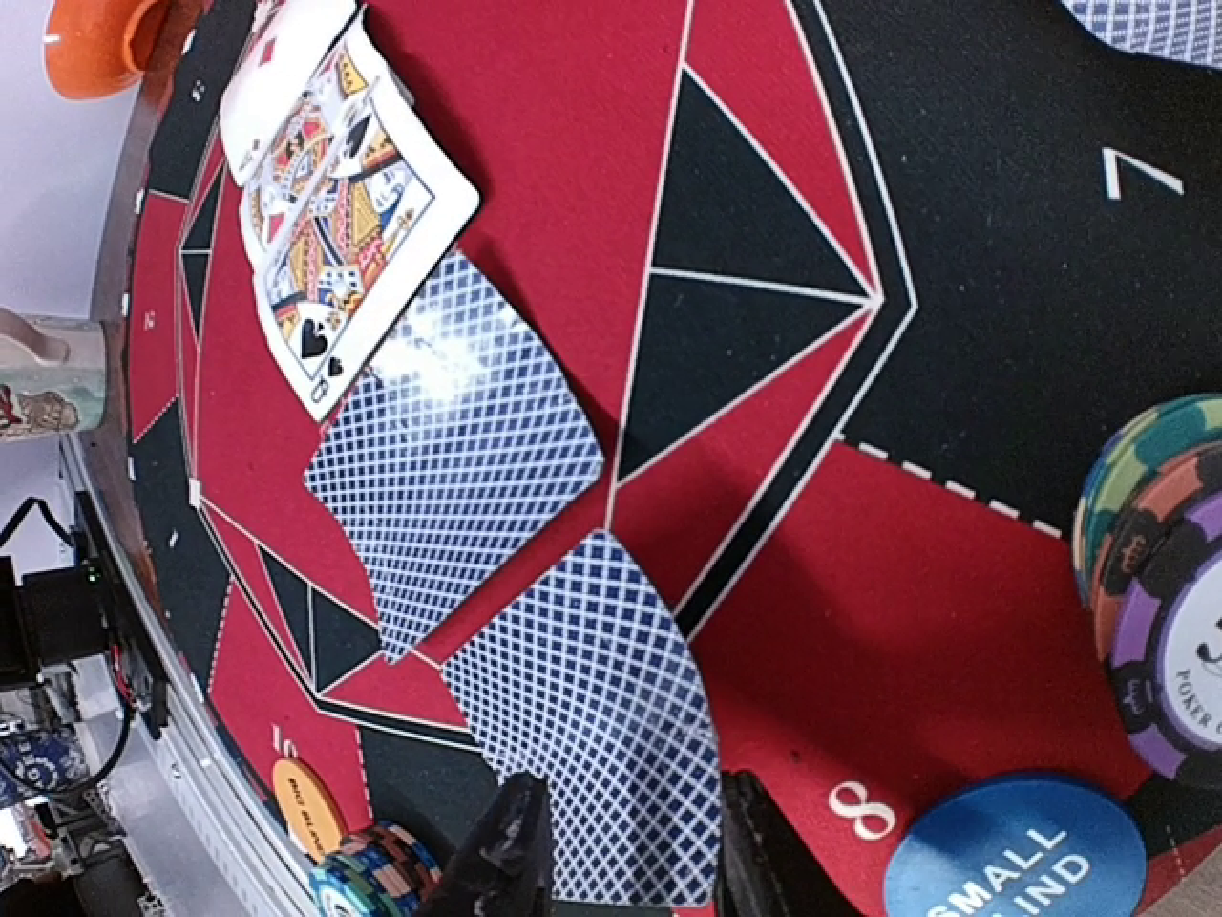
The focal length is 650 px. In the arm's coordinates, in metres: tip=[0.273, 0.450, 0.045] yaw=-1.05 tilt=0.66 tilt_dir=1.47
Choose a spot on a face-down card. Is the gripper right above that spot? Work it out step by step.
Face-down card: pixel (575, 709)
Where the gripper would land: (664, 771)
Gap right in the picture ≈ -0.022 m
Gap up in the picture ≈ 0.004 m
Picture right, in the arm's axes = (cos(yaw), sin(yaw)) = (cos(-1.05), sin(-1.05)) = (0.498, -0.867)
Picture up, in the arm's axes = (-sin(yaw), cos(yaw)) = (0.867, 0.498)
Move = gap right · picture right + gap up · picture up = -0.022 · (0.498, -0.867) + 0.004 · (0.867, 0.498) = (-0.007, 0.021) m
New position = tip + move = (0.273, 0.450) + (-0.007, 0.021) = (0.266, 0.471) m
Distance to move = √((-0.007)² + 0.021²) = 0.022 m
Lined up (within 0.02 m)? 0.022 ≥ 0.02, so no
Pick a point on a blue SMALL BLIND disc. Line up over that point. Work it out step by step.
Blue SMALL BLIND disc: pixel (1012, 849)
Where the gripper would land: (664, 771)
Gap right in the picture ≈ 0.060 m
Gap up in the picture ≈ -0.014 m
Picture right, in the arm's axes = (cos(yaw), sin(yaw)) = (cos(-1.05), sin(-1.05)) = (0.498, -0.867)
Picture up, in the arm's axes = (-sin(yaw), cos(yaw)) = (0.867, 0.498)
Move = gap right · picture right + gap up · picture up = 0.060 · (0.498, -0.867) + (-0.014) · (0.867, 0.498) = (0.018, -0.059) m
New position = tip + move = (0.273, 0.450) + (0.018, -0.059) = (0.291, 0.391) m
Distance to move = √(0.018² + (-0.059)²) = 0.062 m
Lined up before the move (within 0.02 m)? 0.062 ≥ 0.02, so no
